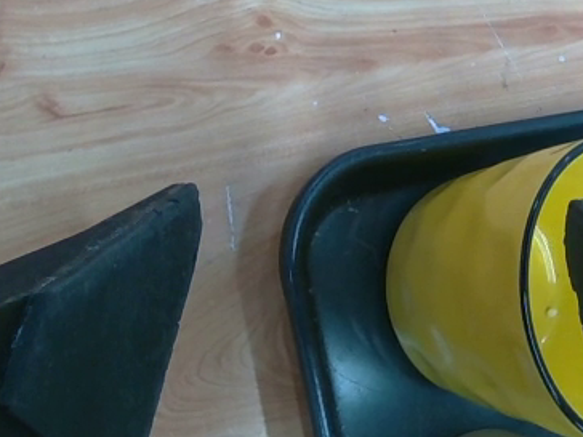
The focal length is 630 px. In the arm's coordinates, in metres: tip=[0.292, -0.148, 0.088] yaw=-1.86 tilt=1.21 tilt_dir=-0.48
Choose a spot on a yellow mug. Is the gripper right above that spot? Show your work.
Yellow mug: at (503, 269)
Spot straight below the gripper: (297, 232)
Offset right in the picture: about 0.041 m
Offset up in the picture: about -0.013 m
Picture right, in the arm's axes = (cos(yaw), sin(yaw)) = (cos(-1.86), sin(-1.86)) = (-0.285, -0.958)
Picture up, in the arm's axes = (-sin(yaw), cos(yaw)) = (0.958, -0.285)
Move = offset right * picture right + offset up * picture up = 0.041 * (-0.285, -0.958) + (-0.013) * (0.958, -0.285) = (-0.024, -0.036) m
New position = tip + move = (0.292, -0.148) + (-0.024, -0.036) = (0.268, -0.184) m
Distance to move = sqrt((-0.024)^2 + (-0.036)^2) = 0.043 m
Lined up (within 0.02 m)? 0.043 >= 0.02, so no
